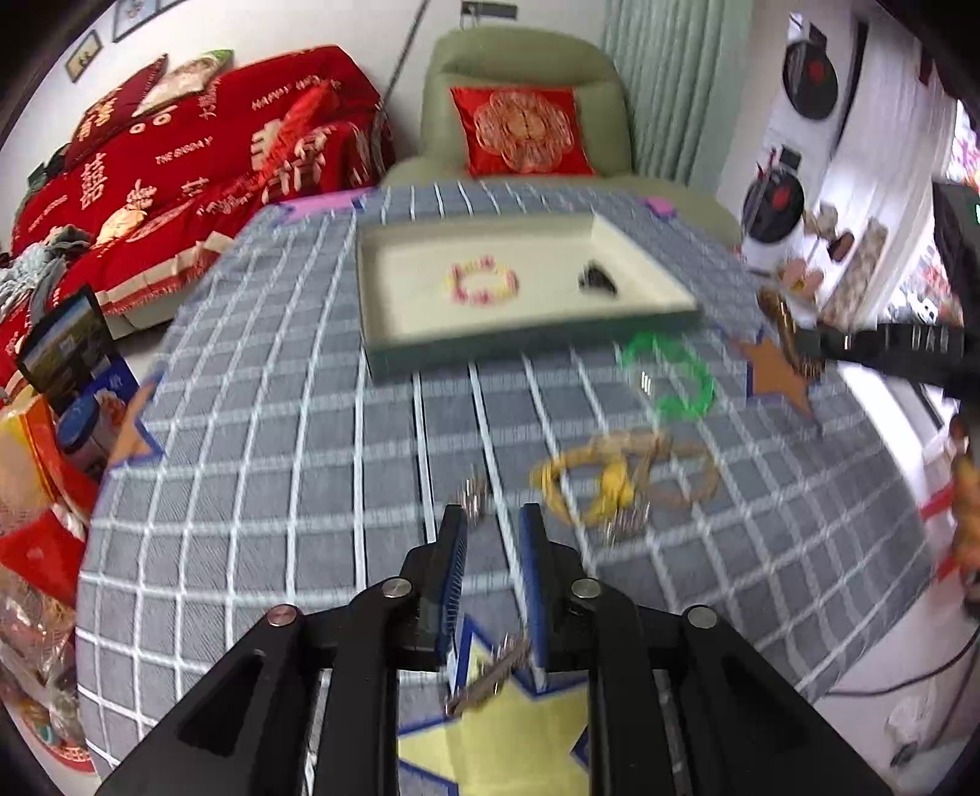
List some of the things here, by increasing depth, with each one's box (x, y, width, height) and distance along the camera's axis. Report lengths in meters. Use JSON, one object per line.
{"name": "brown hair clip", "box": [757, 287, 68, 94], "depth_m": 0.158}
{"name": "white shallow box", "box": [357, 214, 343, 167], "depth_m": 0.289}
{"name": "green bracelet", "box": [620, 332, 95, 90], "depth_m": 0.294}
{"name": "pink beaded bracelet", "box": [448, 255, 71, 51], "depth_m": 0.331}
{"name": "red cushion", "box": [451, 87, 144, 90], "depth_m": 0.888}

